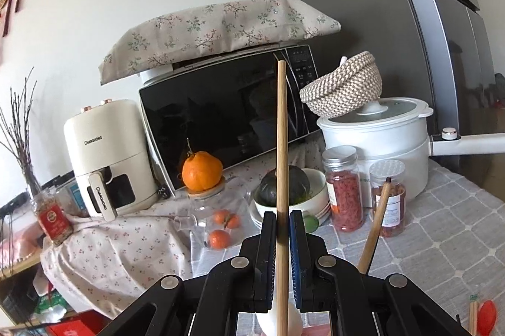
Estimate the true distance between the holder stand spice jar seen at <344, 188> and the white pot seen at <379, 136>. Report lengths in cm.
10.2cm
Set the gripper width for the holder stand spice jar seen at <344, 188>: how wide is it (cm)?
5.4cm
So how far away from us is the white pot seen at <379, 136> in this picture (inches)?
13.6in
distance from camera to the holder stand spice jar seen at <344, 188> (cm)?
35.5cm
